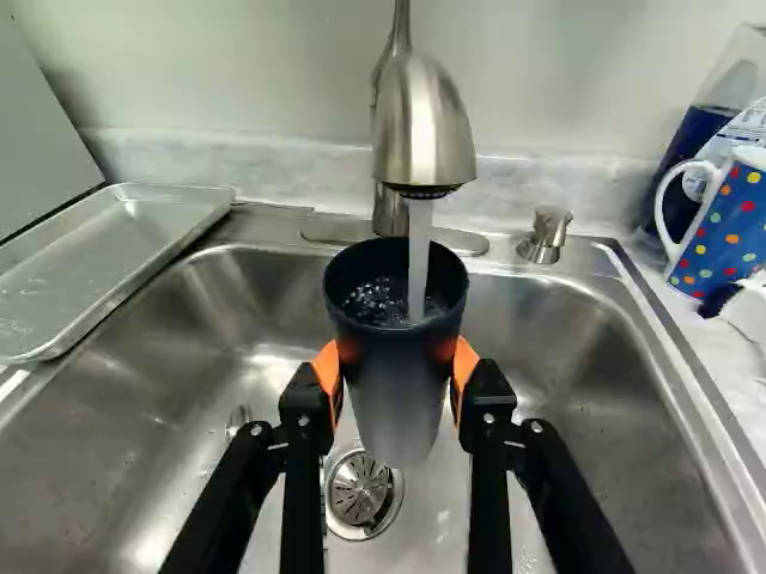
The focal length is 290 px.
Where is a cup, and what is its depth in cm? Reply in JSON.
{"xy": [722, 248], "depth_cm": 27.7}
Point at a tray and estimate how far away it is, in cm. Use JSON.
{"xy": [80, 262], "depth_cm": 36.6}
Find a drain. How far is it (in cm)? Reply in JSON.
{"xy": [363, 489], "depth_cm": 37.7}
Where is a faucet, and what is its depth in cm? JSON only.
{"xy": [424, 154], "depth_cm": 12.3}
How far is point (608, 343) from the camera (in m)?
0.311
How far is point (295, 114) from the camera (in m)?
0.408
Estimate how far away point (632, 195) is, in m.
0.385
